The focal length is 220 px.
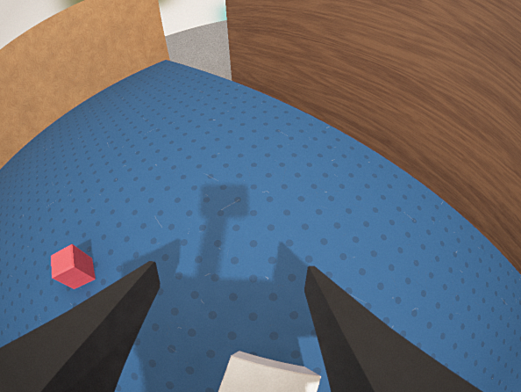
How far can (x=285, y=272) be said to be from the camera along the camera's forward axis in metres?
0.169

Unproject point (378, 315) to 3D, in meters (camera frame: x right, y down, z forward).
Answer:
(0.095, 0.095, 0.144)

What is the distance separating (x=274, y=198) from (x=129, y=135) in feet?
0.769

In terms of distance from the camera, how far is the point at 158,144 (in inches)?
10.39

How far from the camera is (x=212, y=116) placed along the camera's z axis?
0.298 m

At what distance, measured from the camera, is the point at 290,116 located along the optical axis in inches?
11.64

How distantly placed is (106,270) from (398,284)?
0.262 m

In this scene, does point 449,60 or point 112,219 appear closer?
point 112,219

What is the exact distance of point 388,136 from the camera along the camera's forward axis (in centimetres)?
45.3

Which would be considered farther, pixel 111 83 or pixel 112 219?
pixel 111 83

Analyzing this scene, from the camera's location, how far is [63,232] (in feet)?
0.601

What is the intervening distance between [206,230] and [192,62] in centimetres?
252.4

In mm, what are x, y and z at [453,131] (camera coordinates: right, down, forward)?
(392, -129, 317)

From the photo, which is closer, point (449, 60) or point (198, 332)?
point (198, 332)

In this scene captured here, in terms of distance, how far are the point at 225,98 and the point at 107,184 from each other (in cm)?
22.0

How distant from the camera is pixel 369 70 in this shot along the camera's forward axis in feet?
1.266

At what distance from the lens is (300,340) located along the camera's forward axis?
0.137 meters
